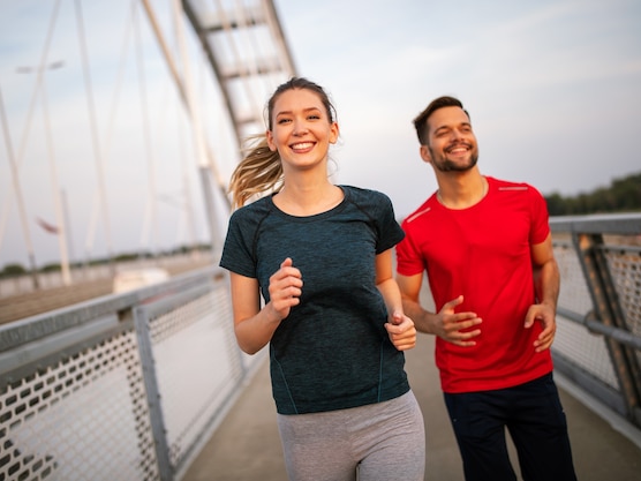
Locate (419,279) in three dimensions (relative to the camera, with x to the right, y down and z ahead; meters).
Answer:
(0.40, 0.16, 2.32)

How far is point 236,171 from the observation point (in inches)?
81.9

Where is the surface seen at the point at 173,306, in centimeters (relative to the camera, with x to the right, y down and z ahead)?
(-95, 43, 376)

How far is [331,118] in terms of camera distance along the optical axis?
6.32 feet

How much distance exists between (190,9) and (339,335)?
1894 cm

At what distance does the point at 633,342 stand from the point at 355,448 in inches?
75.4

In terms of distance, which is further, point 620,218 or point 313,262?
point 620,218

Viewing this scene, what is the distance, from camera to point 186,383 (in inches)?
149

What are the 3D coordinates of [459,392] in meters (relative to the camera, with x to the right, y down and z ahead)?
(0.51, 0.56, 2.13)

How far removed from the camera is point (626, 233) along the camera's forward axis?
2695mm

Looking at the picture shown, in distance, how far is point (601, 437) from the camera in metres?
3.14

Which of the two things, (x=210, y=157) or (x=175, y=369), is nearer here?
(x=175, y=369)

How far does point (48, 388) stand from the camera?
2202mm

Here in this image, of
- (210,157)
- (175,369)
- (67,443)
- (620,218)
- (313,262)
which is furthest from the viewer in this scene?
(210,157)

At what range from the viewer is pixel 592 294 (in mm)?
3274

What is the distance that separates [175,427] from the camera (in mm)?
3482

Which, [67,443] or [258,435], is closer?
[67,443]

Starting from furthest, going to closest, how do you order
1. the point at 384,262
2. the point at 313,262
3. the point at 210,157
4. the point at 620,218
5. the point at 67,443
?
the point at 210,157 > the point at 620,218 > the point at 67,443 > the point at 384,262 > the point at 313,262

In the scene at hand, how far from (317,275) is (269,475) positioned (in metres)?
2.21

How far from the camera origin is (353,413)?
64.5 inches

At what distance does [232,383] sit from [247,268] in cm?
377

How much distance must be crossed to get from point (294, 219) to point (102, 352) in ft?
4.72

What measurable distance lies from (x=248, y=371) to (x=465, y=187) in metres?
4.27
